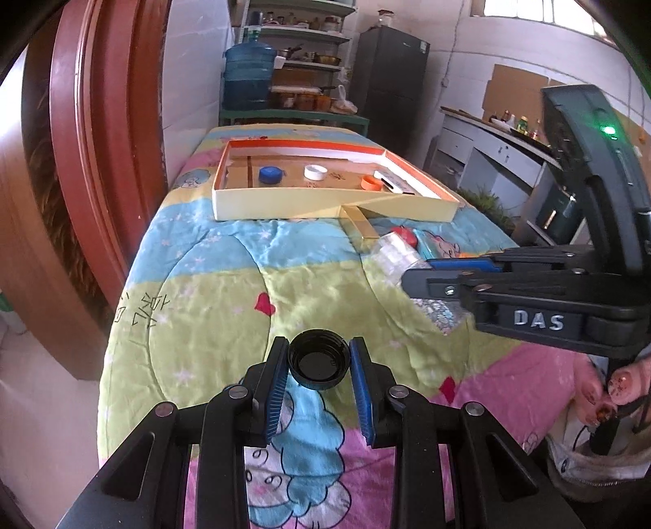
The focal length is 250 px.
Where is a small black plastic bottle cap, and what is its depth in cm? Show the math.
Location: (320, 355)
Opposite edges: (318, 329), (318, 390)
Apparent size = 390 - 329 = 61 px
Physical size ≈ 3.0 cm
Distance from the camera = focal length · physical size / apparent size = 250 · 3.0 / 61 = 12.3 cm
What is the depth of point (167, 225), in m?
0.214
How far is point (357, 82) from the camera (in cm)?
182.7
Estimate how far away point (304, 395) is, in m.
0.121
